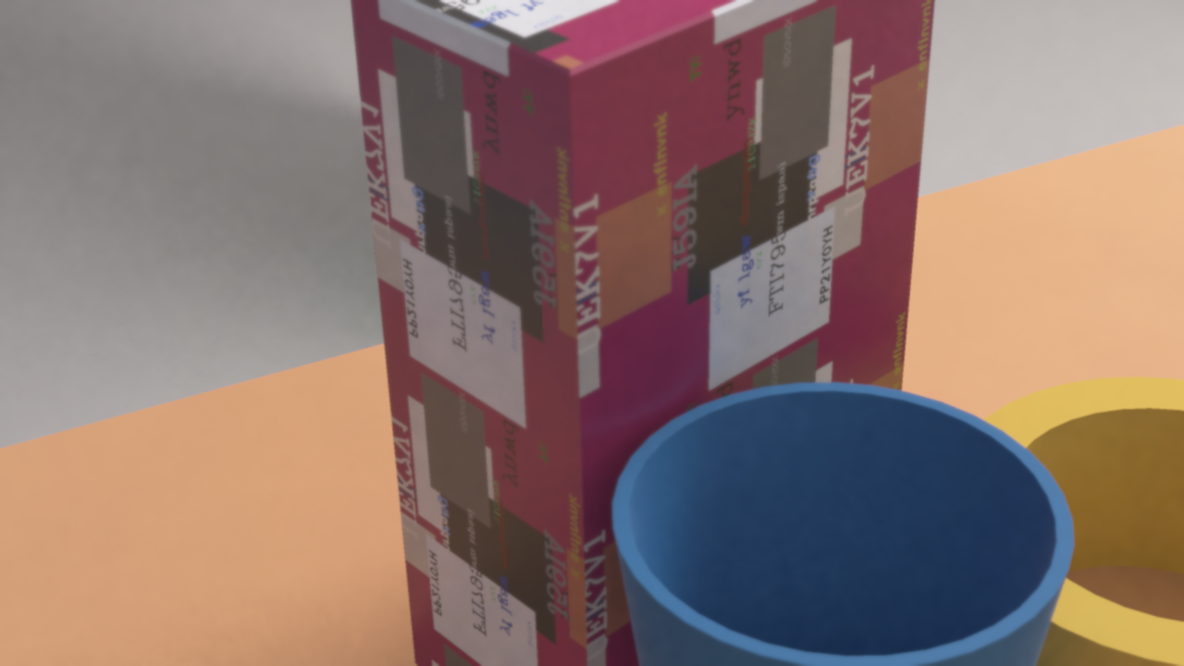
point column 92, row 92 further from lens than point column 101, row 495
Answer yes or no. Yes
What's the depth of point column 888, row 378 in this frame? Roughly 0.414 m
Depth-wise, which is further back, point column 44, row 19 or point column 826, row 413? Point column 44, row 19
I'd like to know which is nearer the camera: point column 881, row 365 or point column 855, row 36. Point column 855, row 36
